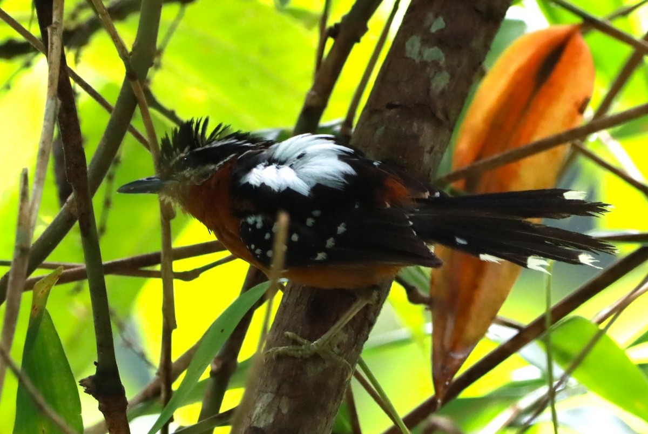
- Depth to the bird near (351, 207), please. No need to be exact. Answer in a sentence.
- It's roughly 27 centimetres from the lens.
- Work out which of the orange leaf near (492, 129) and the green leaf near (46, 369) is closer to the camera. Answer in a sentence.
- The green leaf is the nearer one.
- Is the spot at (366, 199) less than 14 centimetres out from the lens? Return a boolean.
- False
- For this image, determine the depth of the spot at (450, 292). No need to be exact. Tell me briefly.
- Approximately 29 centimetres.
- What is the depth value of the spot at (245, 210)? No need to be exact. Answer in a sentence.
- It's roughly 29 centimetres from the lens.
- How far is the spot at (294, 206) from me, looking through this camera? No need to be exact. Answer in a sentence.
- The depth is 27 centimetres.
